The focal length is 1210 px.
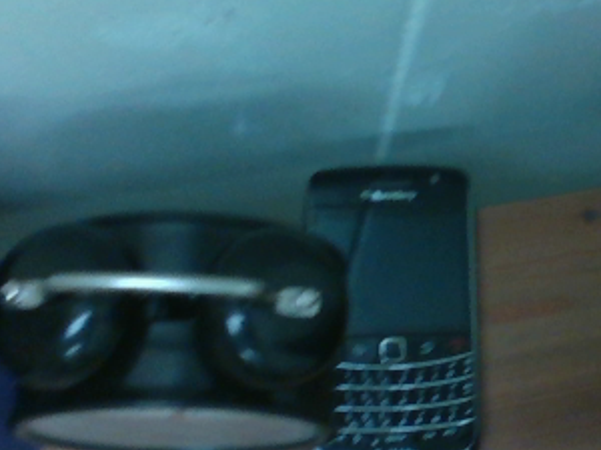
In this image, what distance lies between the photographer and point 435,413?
1.385 ft

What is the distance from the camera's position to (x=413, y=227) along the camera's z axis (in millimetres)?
440

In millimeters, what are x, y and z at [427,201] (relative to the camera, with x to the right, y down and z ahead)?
(47, -9, 444)

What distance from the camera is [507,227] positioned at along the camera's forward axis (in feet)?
1.501

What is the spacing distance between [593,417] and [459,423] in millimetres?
56

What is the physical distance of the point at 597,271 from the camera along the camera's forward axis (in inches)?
17.84

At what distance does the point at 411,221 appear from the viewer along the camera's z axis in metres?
0.440

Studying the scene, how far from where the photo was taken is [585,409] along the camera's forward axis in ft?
1.451

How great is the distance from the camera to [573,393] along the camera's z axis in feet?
1.454

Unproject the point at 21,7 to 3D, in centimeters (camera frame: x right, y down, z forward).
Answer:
(-7.8, -6.1, 34.8)

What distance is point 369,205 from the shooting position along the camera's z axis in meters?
0.442

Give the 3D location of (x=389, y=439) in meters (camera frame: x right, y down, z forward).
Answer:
(0.031, 0.074, 0.420)

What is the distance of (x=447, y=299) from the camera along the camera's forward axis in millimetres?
432
